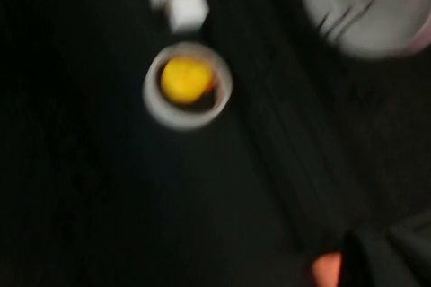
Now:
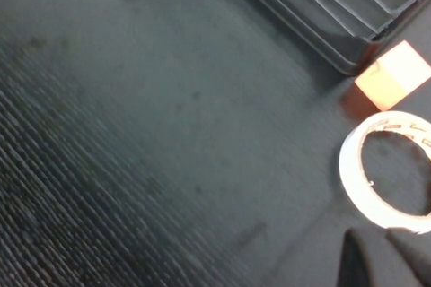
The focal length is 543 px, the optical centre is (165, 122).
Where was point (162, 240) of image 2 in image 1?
out of view
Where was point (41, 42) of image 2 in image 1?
[96, 151]
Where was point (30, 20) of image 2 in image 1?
[95, 131]
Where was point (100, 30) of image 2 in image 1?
[140, 156]
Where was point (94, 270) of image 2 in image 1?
out of view
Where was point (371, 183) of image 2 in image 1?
out of view
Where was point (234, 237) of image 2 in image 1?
out of view
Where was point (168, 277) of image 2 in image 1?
out of view
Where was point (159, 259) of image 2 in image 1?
out of view
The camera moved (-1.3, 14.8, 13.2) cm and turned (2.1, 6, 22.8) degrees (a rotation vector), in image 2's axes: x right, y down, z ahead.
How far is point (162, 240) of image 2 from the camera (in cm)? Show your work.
Match in image 1: out of view, so can't triangulate
Depth by eye ~ 37.6 cm
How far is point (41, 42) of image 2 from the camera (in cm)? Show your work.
Match in image 1: (96, 151)
Lens distortion: small
Corrected for the turn = (96, 151) rotated by (-2.1, -6, -22.8) degrees = (59, 208)
Parallax in y = 208 - 42 = 166 px
Pixels from centre = 208 - 122 = 86 px
Depth = (focal length * move down - pixels from centre * move ahead) / parallax = (543 * 14.8 - 86 * 13.2) / 166 = (8036.4 - 1135.2) / 166 = 6901.2 / 166 = 41.6 cm
